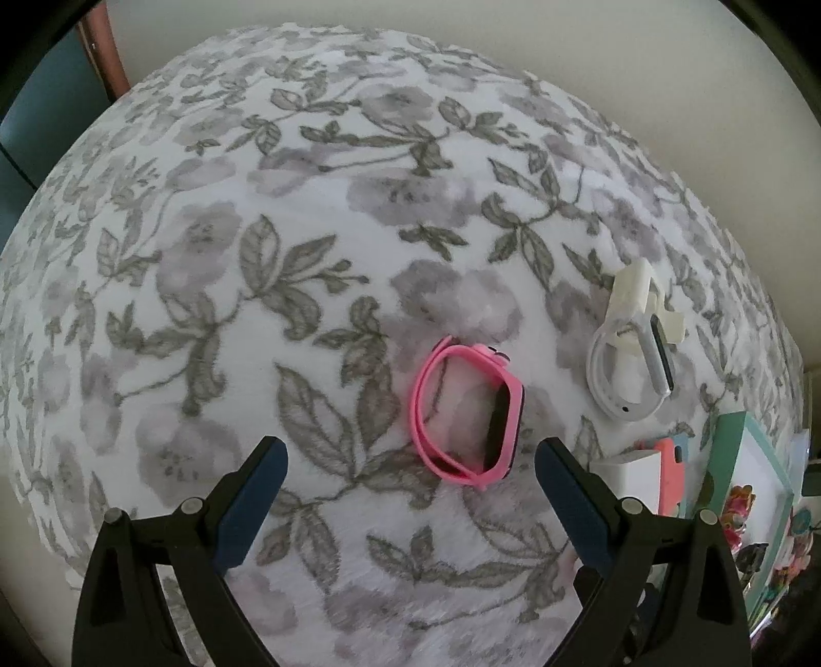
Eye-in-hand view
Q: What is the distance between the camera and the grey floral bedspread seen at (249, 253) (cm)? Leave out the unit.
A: 15.4
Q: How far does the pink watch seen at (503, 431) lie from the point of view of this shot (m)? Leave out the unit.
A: 0.130
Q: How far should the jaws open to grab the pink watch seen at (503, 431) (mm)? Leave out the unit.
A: 49
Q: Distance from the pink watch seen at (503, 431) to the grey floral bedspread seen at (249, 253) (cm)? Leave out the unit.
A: 15.9
